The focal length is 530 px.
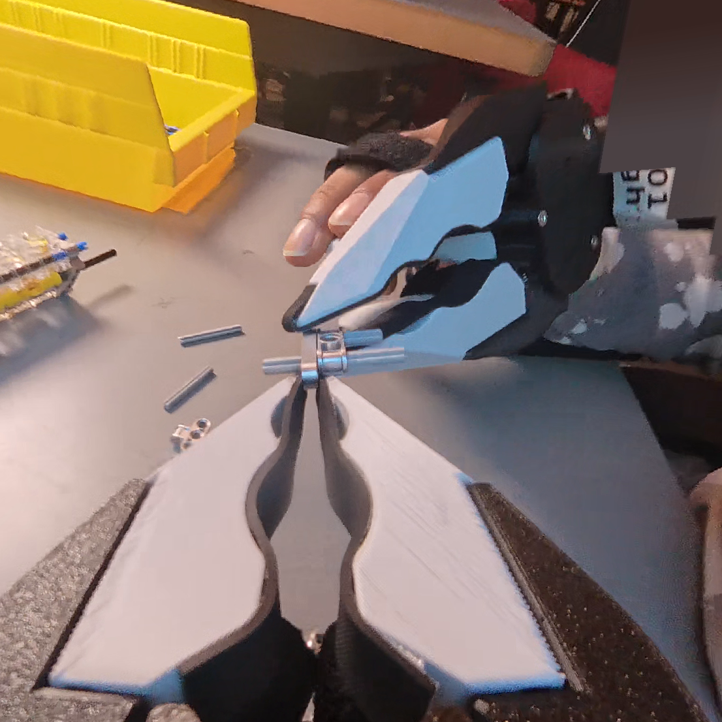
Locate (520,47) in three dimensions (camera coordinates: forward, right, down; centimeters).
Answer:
(62.0, 16.1, -31.4)

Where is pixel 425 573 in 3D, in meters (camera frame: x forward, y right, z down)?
(0.076, 0.009, 0.033)

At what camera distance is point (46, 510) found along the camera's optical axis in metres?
0.197

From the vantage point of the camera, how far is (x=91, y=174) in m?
0.408

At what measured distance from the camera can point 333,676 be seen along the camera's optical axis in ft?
0.553

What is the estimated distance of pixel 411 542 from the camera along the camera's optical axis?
0.081 metres

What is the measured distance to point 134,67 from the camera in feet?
1.160

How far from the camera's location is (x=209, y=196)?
473 millimetres

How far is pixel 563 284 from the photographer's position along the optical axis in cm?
23.2

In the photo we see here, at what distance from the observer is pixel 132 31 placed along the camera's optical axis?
1.740ft

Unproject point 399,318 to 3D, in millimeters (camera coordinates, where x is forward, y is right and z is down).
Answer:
(181, 12, -12)

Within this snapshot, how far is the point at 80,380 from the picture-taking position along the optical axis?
260mm
